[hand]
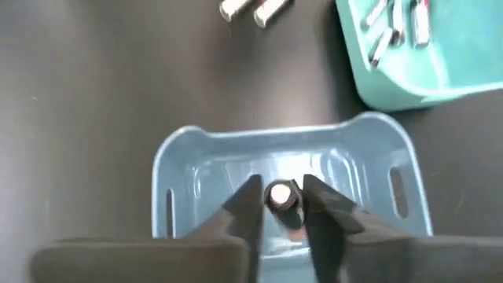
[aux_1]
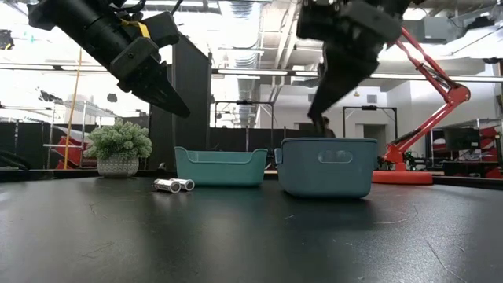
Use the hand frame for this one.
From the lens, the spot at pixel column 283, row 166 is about 20.4 cm away.
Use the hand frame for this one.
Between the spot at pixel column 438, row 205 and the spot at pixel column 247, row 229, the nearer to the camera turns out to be the spot at pixel column 247, row 229.
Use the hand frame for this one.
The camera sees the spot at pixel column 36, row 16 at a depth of 23.9 cm.
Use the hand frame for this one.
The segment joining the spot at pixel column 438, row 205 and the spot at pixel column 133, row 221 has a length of 24.4 cm.
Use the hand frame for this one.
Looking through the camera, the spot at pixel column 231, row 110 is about 21.9 cm away.
